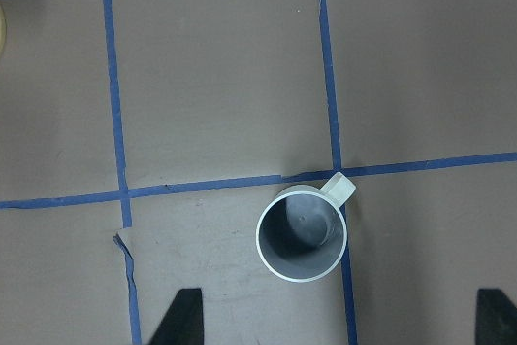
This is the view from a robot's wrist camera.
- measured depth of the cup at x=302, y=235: 50 centimeters
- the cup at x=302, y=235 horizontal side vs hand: left
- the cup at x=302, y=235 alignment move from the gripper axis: left: 1 centimeter, down: 9 centimeters
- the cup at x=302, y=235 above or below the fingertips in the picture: above
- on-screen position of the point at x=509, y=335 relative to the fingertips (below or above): below
